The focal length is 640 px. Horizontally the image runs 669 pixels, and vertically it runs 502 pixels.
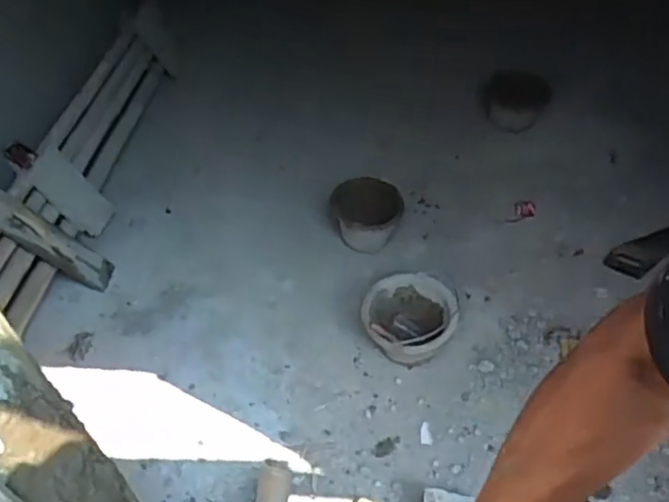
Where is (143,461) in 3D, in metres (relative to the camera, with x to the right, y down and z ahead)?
(-0.510, 0.564, 1.723)

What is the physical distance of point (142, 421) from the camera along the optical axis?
1816mm

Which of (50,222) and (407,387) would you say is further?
(50,222)

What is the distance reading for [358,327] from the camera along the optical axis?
200.9cm

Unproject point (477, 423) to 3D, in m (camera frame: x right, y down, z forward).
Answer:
(0.381, 0.457, 1.717)

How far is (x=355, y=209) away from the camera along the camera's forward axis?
207.5cm

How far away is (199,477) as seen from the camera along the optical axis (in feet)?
5.525

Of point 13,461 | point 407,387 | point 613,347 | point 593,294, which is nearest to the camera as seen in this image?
point 613,347

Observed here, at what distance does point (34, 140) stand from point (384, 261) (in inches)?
50.21

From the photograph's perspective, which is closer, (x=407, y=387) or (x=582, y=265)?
(x=407, y=387)

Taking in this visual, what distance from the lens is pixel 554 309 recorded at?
1.952 metres

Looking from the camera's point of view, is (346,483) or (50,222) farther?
(50,222)

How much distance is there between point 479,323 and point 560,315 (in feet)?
0.786

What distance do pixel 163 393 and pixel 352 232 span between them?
0.778m

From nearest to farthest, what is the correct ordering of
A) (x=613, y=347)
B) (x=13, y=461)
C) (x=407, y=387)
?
(x=613, y=347), (x=13, y=461), (x=407, y=387)

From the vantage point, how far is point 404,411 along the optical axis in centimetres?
176.2

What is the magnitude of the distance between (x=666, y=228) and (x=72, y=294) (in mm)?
2000

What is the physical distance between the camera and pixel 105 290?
7.257 feet

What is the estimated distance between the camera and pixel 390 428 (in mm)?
1736

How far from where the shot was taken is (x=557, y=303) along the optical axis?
1970 millimetres

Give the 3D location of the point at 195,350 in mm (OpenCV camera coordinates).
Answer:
(-440, 315, 2031)

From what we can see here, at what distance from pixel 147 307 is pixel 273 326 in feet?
1.437

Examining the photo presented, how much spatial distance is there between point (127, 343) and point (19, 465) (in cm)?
130.9
